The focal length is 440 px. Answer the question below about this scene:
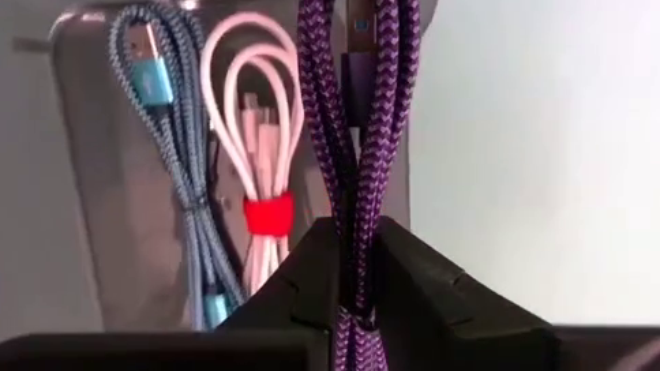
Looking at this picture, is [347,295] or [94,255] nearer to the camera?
[347,295]

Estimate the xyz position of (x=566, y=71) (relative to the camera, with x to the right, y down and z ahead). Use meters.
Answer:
(0.109, -0.053, 0.205)

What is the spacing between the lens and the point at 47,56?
6.61 inches

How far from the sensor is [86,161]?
0.18 m

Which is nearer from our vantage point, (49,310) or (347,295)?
(347,295)

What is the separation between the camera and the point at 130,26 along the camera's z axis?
16.4 cm

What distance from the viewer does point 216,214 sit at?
19.1 centimetres

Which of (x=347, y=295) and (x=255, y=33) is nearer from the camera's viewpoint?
(x=347, y=295)

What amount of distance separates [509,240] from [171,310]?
16.5 centimetres

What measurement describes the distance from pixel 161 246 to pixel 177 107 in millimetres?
64

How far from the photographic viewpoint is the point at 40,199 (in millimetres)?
183

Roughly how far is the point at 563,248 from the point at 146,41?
21.7cm

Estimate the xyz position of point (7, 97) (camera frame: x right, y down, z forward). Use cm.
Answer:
(-12.8, -3.5, 17.0)

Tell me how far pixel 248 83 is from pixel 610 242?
0.650 ft

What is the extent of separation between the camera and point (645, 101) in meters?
0.21

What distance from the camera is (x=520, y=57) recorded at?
199mm

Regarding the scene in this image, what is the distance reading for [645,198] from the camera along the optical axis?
0.23 m
